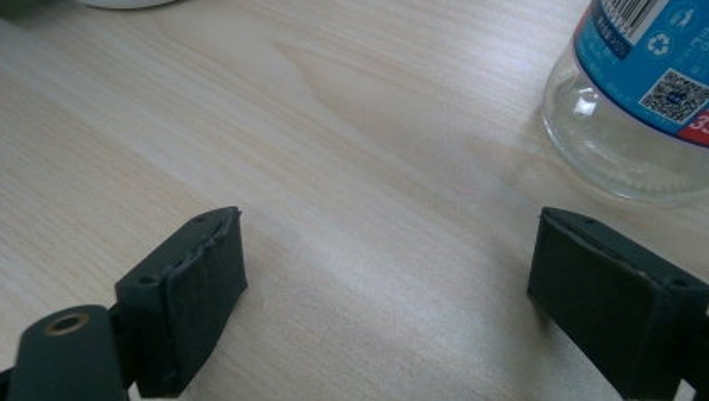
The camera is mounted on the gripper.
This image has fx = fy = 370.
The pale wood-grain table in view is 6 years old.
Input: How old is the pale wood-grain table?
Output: 6 years
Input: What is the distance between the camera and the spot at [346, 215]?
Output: It's 11.5 centimetres away.
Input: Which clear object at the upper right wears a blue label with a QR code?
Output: a bottle
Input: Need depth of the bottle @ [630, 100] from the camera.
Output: I'd say 9.0 centimetres.
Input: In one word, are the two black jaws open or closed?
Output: open
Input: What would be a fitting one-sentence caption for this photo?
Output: A black gripper hovers over a pale wooden table with a clear, blue-labelled bottle at the upper right.
